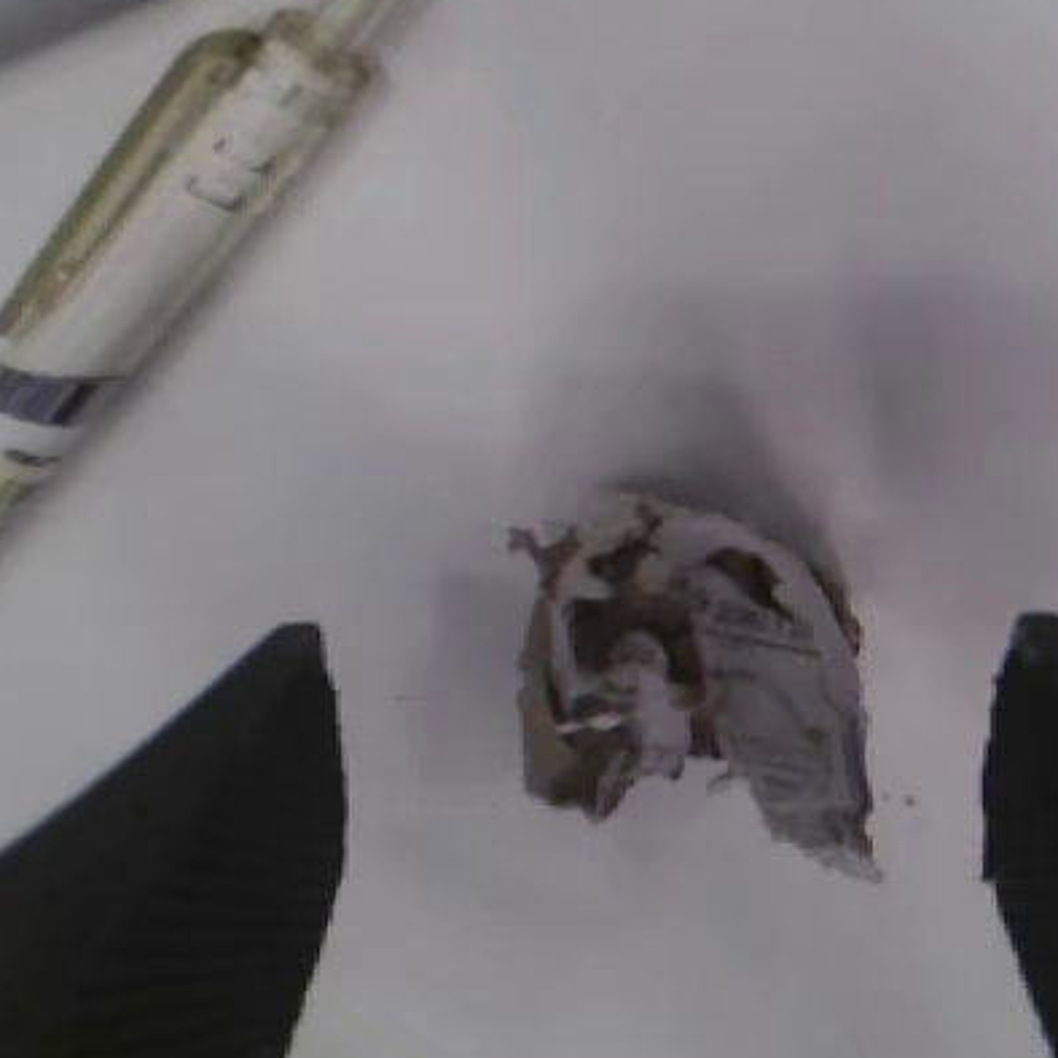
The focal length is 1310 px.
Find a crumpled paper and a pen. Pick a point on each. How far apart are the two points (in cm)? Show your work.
Crumpled paper: pixel (691, 688), depth ~ 13.8 cm
Pen: pixel (130, 272), depth ~ 13.7 cm
Difference across the image ~ 7.2 cm
Depth difference = 13.8 - 13.7 = 0.1 cm
Distance = sqrt(difference across the image**2 + depth difference**2) = sqrt(7.2**2 + 0.1**2) = 7.2 cm
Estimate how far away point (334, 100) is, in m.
0.135
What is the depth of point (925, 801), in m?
0.164
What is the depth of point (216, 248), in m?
0.138
